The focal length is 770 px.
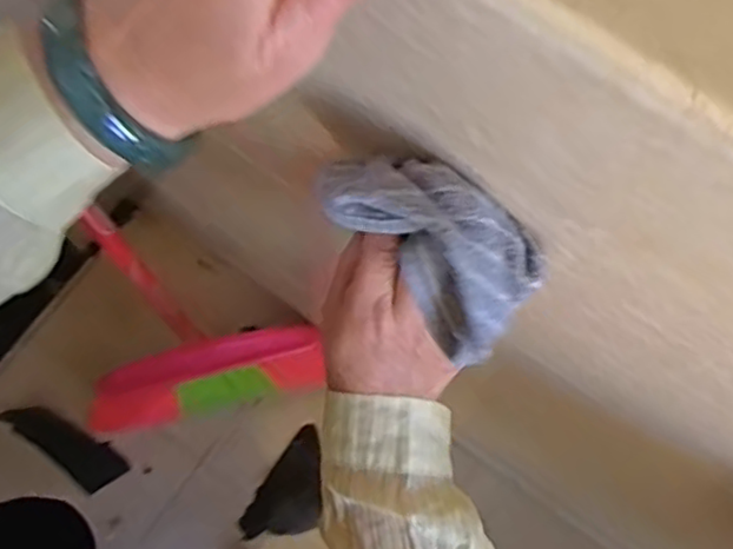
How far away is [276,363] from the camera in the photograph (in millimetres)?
1000

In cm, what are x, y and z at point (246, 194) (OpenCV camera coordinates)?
(-16.4, -10.9, 105.3)

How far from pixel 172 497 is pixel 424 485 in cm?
67.0

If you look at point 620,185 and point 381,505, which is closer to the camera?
point 620,185

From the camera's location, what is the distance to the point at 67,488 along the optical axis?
0.971 meters

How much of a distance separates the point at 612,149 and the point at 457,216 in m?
0.076

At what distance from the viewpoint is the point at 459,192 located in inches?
12.09

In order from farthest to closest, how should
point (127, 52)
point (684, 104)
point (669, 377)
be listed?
1. point (669, 377)
2. point (127, 52)
3. point (684, 104)

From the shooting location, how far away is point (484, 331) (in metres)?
0.308

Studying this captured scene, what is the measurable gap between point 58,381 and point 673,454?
749 millimetres

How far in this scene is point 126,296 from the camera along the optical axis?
1.007m

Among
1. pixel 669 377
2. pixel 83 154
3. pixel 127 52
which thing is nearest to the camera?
pixel 127 52

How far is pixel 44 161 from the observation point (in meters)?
0.253

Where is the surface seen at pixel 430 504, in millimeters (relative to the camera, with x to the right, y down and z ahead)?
(32, 116, 386)

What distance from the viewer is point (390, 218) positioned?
1.053 feet

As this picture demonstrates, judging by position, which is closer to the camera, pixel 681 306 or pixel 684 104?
pixel 684 104

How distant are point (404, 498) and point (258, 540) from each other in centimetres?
63.6

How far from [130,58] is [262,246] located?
33.69 inches

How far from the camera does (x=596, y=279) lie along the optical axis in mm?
327

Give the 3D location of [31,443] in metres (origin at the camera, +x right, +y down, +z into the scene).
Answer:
(-0.428, 0.216, 0.978)

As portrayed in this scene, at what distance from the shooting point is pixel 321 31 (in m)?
0.221

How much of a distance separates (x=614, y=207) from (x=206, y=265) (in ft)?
2.852

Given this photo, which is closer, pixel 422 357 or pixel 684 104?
pixel 684 104
